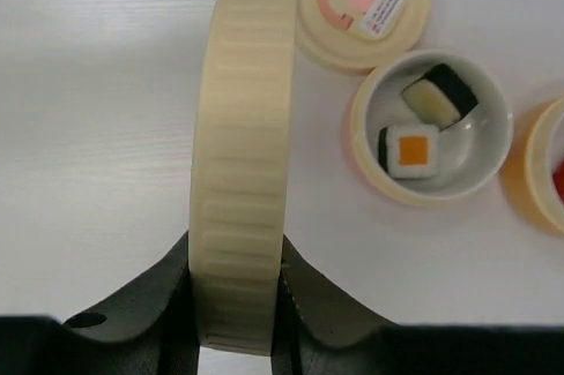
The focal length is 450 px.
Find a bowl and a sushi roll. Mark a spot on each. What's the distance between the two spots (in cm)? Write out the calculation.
Bowl: at (473, 147), depth ≈ 34.5 cm
Sushi roll: at (439, 97), depth ≈ 32.1 cm
Gap in the image plane ≈ 5.0 cm
Depth gap = 34.5 - 32.1 = 2.4 cm
Distance = √(gap in the image plane² + depth gap²) = √(5.0² + 2.4²) = 5.5 cm
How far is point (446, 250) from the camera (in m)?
0.368
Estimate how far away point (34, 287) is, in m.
0.359
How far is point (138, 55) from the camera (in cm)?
37.1
